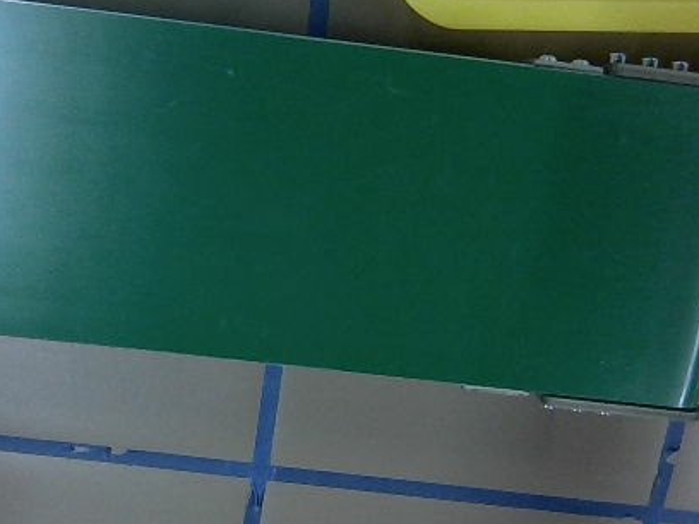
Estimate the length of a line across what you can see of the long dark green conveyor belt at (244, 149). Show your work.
Real size ≈ 14.6 cm
Edges: (221, 355), (258, 33)
Apparent size = sqrt((258 - 221)^2 + (355 - 33)^2) = 324 px
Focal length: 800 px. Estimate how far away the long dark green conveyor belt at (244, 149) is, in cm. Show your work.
Distance from the camera = focal length * real size / apparent size = 800 * 14.6 / 324 = 36.0 cm
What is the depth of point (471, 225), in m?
0.364
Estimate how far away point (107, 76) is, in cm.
34.8
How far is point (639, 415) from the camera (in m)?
0.387
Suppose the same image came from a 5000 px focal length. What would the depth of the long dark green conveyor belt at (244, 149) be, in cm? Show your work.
Distance from the camera = focal length * real size / apparent size = 5000 * 14.6 / 324 = 225.3 cm
